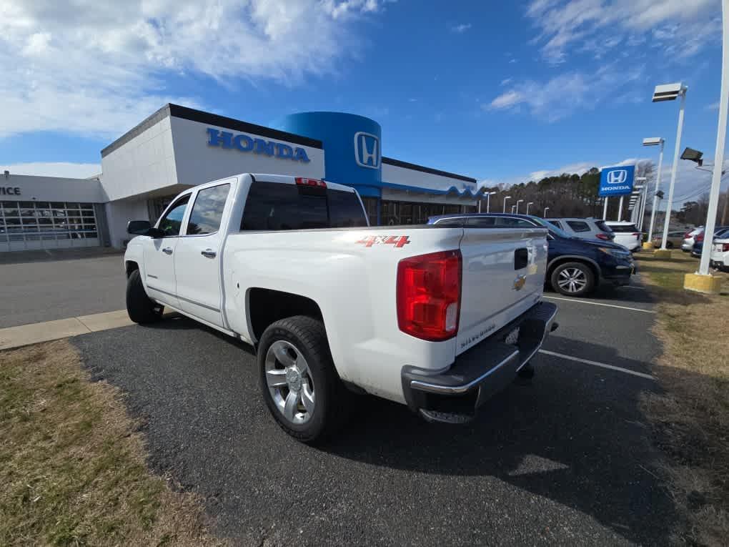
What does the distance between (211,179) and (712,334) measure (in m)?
17.3

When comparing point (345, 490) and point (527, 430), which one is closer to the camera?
point (345, 490)

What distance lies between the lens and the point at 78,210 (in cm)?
2289

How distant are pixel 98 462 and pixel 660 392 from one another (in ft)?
15.1

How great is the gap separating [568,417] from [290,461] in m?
2.23

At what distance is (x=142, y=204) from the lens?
22.4 metres

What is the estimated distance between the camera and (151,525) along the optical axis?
5.54 feet

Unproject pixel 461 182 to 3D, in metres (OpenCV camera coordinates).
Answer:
(11.58, -10.85, 39.03)

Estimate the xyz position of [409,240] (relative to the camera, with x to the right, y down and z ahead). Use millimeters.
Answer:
(237, -175, 1734)

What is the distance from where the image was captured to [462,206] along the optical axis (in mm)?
41844

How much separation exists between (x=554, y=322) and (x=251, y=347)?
335 centimetres

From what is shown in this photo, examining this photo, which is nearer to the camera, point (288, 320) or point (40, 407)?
point (288, 320)

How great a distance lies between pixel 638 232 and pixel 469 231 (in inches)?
697

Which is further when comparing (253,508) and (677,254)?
(677,254)

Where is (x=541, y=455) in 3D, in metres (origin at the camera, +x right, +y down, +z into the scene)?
(1.22, 1.25, 2.24)

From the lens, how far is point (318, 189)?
365 centimetres

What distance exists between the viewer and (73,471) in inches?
80.4

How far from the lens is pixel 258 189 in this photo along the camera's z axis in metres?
3.18

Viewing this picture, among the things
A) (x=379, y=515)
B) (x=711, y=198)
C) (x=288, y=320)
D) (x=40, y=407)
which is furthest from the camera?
(x=711, y=198)

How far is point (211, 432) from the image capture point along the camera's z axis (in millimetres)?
2469

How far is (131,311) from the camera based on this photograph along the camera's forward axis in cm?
488

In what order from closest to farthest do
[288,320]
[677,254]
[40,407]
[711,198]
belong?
[288,320] < [40,407] < [711,198] < [677,254]

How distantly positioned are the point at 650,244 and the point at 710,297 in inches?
701
